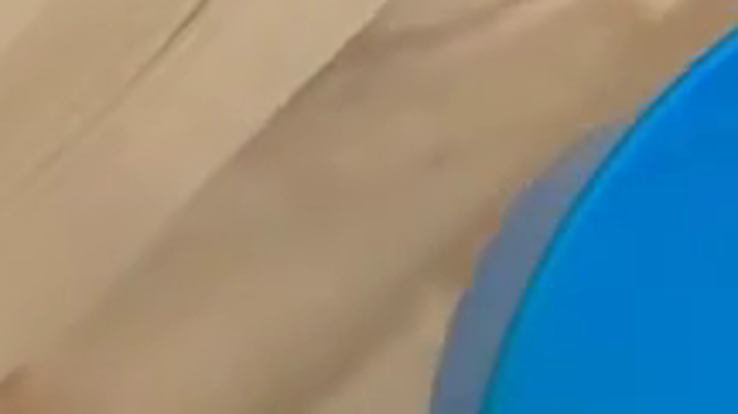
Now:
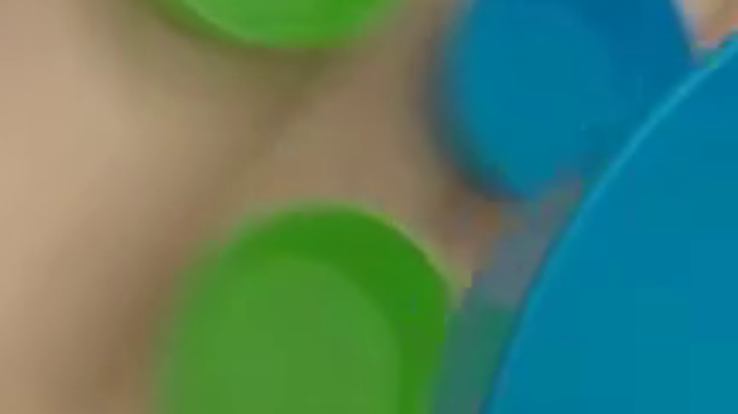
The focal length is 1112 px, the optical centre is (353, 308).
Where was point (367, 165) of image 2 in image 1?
out of view
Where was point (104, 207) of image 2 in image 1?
out of view
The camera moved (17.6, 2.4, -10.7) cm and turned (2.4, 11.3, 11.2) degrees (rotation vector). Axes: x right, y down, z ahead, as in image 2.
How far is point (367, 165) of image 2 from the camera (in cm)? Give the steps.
Match in image 1: out of view, so can't triangulate
Depth by eye ≈ 44.8 cm
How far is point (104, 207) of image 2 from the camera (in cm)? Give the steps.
Match in image 1: out of view, so can't triangulate
Depth by eye ≈ 40.3 cm
